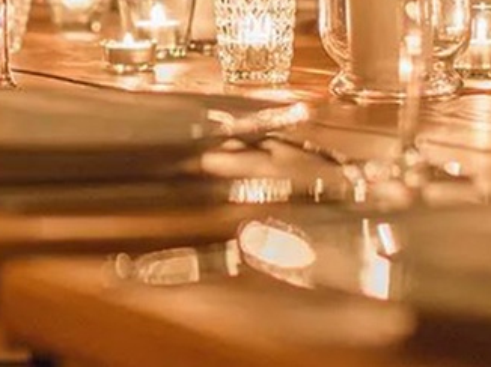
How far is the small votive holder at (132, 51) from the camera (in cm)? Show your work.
Endpoints: (103, 53), (156, 53)
Real size ≈ 4.1 cm
Size in the image = 156 - 103 = 53 px
Focal length ≈ 3050 px
Depth = focal length · real size / size in the image = 3050 · 4.1 / 53 = 235.9 cm
